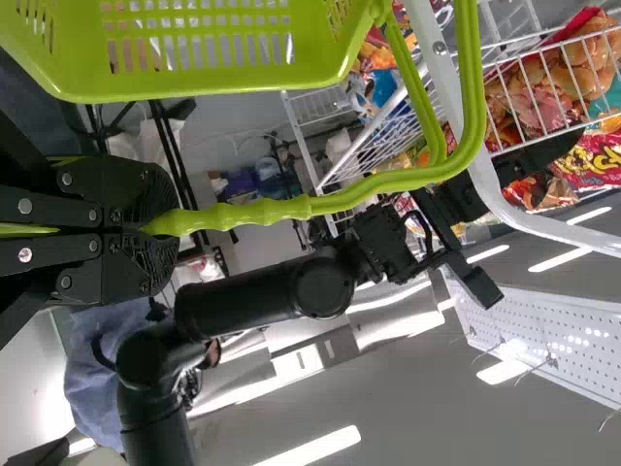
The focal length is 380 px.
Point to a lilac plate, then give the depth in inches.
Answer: No lilac plate in view, so I can't say.
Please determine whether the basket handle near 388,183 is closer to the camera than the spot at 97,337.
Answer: Yes
